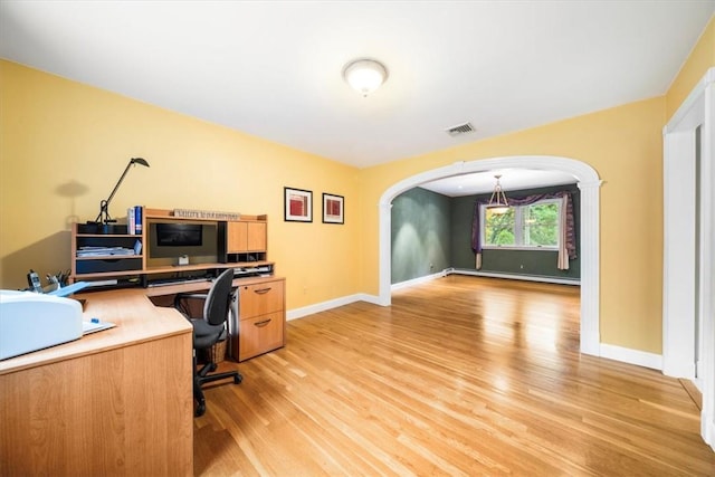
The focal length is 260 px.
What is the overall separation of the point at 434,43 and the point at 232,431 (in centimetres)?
285

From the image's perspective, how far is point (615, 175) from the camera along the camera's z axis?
2.58 m

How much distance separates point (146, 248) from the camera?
8.01 ft

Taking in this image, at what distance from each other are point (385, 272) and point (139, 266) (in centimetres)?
339

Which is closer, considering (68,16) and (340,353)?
(68,16)

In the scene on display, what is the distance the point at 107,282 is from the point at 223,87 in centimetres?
189

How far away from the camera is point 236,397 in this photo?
6.49 feet

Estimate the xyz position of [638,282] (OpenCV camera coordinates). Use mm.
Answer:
(2696, 418, 2475)

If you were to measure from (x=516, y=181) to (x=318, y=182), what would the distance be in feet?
16.2

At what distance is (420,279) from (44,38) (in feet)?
22.6

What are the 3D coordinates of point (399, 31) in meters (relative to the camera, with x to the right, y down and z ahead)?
(0.27, -1.32, 1.65)

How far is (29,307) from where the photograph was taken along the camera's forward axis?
99 centimetres

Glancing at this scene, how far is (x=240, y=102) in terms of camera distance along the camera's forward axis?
2506 millimetres

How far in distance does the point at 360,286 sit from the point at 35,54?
4.48m

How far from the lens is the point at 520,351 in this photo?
275 cm

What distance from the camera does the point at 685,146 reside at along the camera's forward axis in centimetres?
216

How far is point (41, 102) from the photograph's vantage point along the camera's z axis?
204 centimetres

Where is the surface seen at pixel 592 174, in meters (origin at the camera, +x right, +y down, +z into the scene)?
(2.44, -0.66, 2.68)

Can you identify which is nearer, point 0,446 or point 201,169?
point 0,446

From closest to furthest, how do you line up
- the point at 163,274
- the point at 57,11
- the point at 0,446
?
the point at 0,446
the point at 57,11
the point at 163,274

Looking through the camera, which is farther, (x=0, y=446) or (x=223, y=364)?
(x=223, y=364)

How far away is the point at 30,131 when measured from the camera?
200 cm

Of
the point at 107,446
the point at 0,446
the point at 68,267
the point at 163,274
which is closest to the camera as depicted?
the point at 0,446
